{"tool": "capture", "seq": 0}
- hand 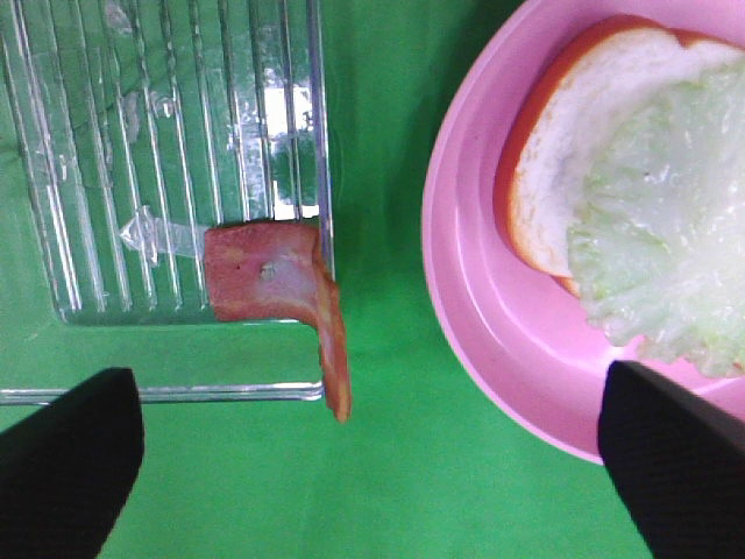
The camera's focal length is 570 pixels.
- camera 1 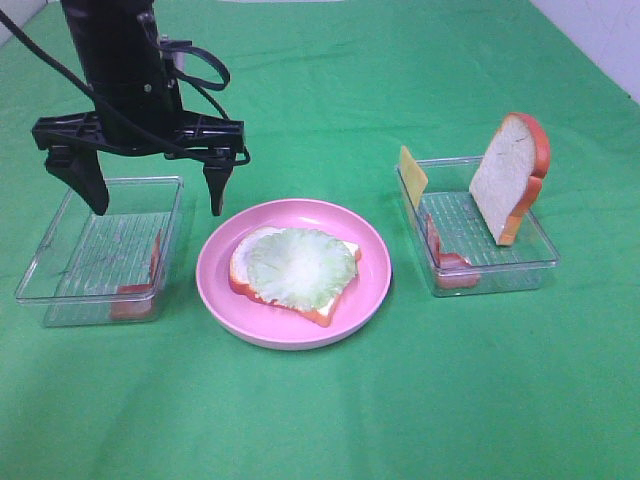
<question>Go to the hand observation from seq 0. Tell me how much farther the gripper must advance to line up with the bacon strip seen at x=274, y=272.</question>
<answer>about 12.1 centimeters</answer>
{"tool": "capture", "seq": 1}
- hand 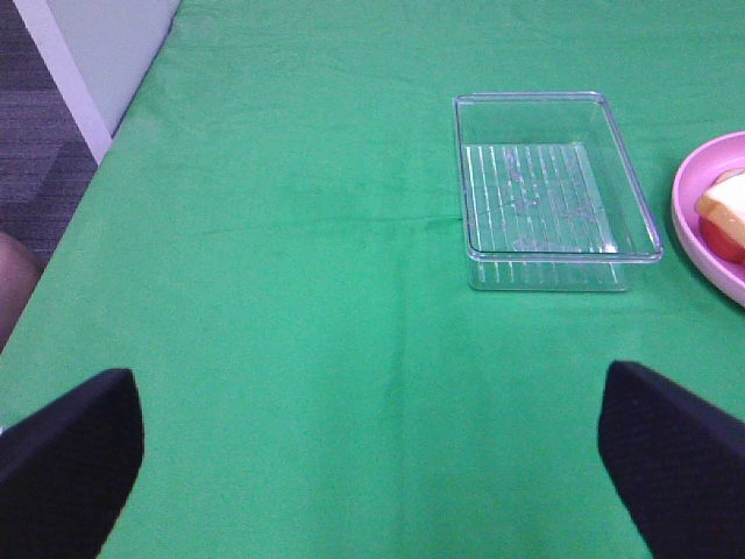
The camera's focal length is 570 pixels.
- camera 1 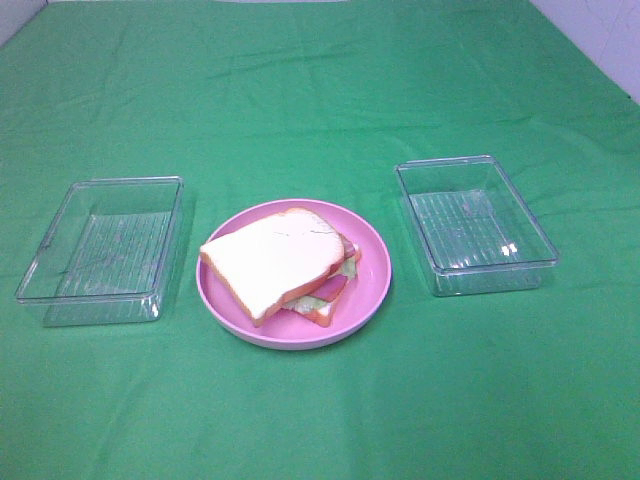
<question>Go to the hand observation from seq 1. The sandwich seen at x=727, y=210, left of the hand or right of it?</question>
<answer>right</answer>
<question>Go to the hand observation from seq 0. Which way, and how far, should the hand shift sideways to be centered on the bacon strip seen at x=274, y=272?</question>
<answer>3.8 centimeters left</answer>
